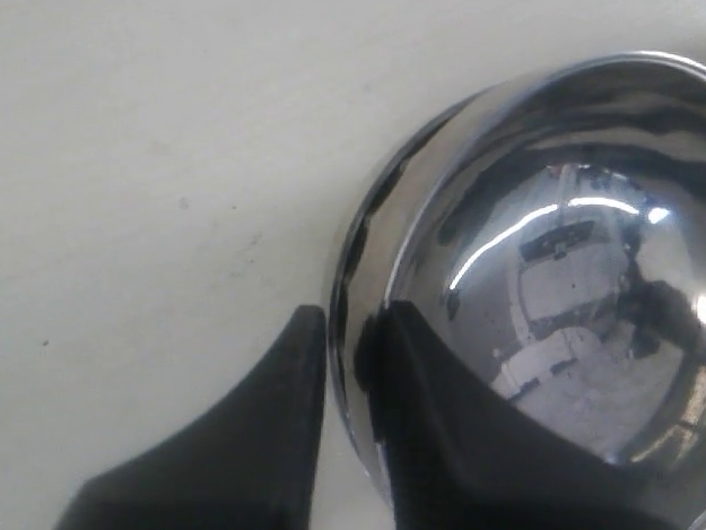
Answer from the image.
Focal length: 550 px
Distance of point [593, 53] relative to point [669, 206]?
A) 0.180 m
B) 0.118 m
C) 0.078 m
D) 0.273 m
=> C
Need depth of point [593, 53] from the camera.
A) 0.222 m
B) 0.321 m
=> A
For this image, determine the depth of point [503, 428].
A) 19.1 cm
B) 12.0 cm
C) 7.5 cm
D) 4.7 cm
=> C
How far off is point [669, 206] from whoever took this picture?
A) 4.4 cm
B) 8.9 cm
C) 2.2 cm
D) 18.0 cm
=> D
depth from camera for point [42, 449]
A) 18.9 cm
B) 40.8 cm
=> A
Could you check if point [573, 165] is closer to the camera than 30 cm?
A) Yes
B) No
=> A
